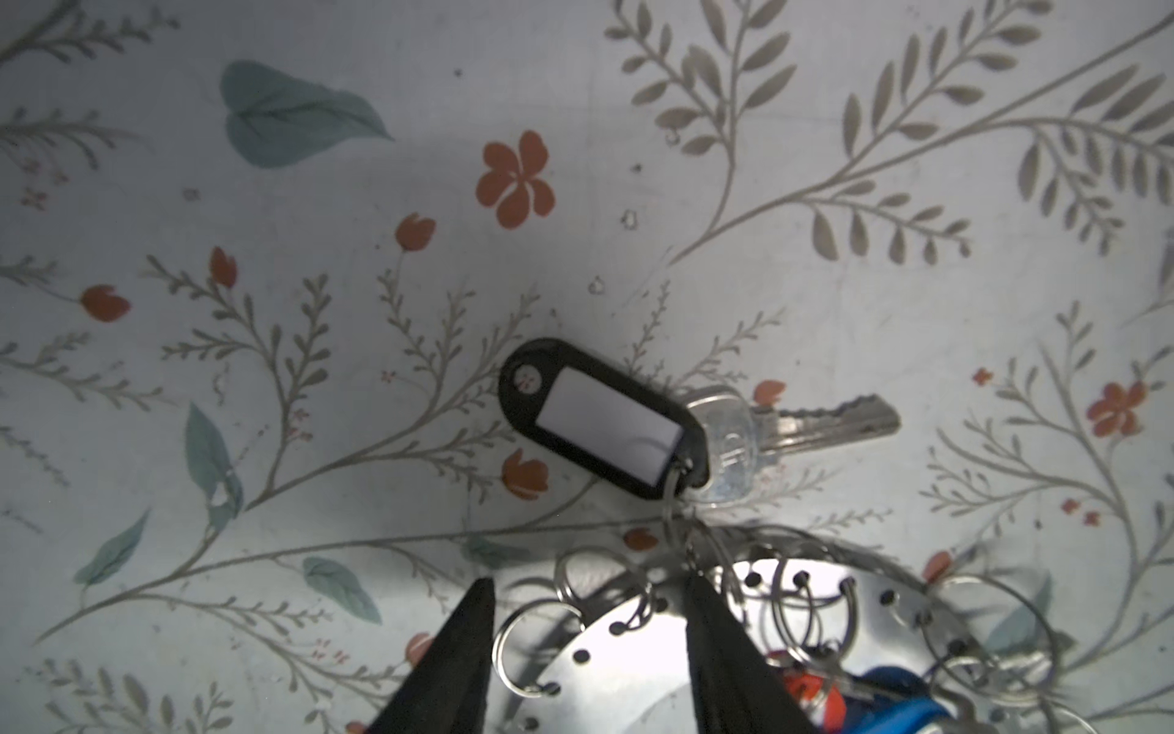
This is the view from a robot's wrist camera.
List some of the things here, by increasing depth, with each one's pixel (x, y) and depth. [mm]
- black key tag: [559, 396]; 92 mm
- silver key: [742, 440]; 95 mm

